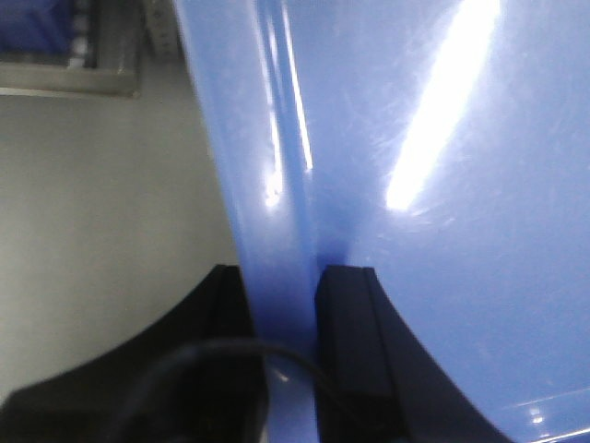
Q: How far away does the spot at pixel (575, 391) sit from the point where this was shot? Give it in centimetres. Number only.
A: 17.8
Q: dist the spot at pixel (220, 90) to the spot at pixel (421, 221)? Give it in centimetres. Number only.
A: 8.1
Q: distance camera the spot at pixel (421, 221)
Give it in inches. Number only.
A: 5.5
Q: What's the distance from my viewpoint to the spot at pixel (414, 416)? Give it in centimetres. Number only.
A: 6.3
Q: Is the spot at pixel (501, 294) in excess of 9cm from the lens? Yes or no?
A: Yes
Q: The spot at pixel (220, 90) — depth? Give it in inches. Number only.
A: 3.3
